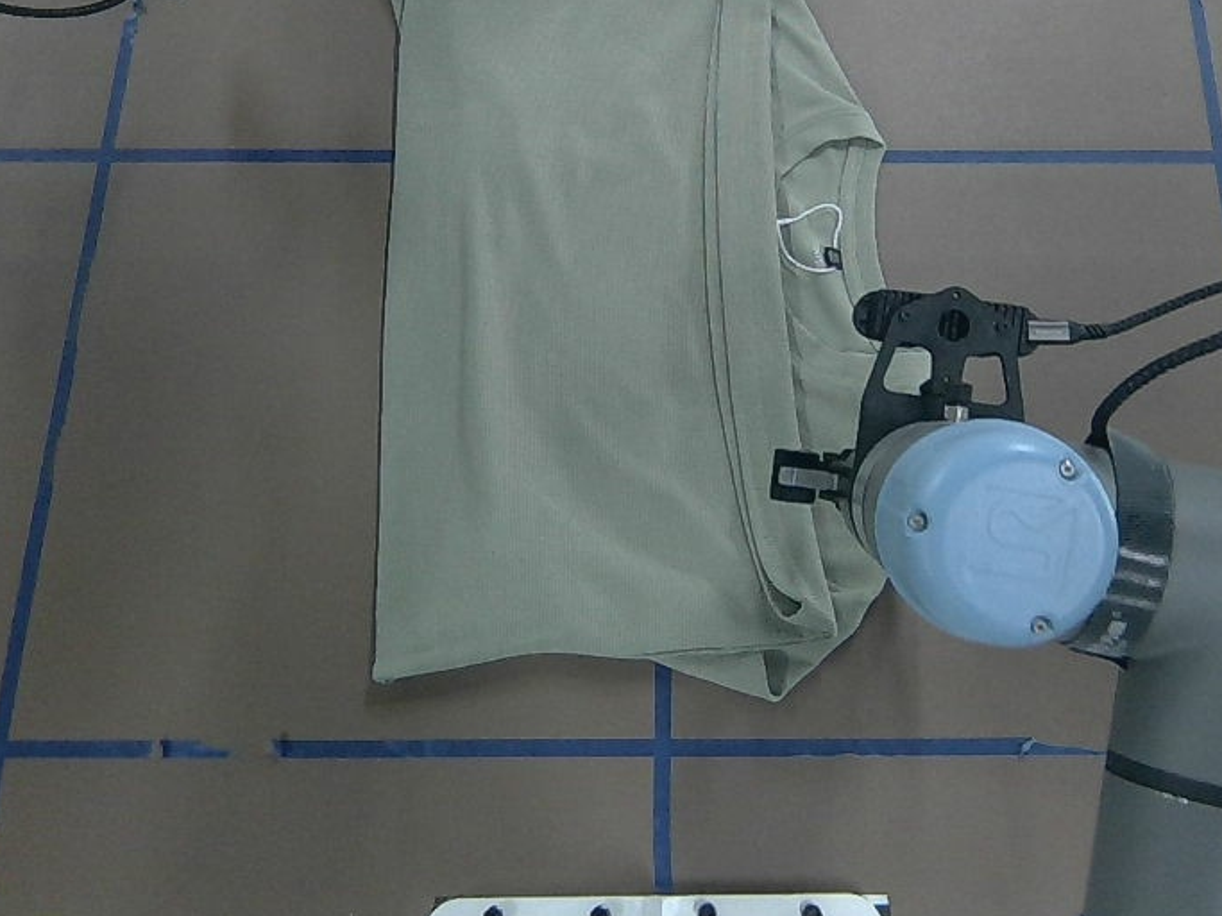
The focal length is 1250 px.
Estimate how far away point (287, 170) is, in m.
0.893
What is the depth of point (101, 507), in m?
0.804
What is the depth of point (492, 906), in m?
0.713
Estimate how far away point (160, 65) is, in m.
0.924
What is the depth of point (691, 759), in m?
0.755
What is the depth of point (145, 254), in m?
0.865
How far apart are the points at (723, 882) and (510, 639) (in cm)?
18.8
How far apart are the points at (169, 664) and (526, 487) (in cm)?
24.2
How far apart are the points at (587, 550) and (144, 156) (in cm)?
43.5
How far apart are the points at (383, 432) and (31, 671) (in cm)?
25.2
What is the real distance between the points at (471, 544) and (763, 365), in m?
0.220
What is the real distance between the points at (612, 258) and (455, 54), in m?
0.194
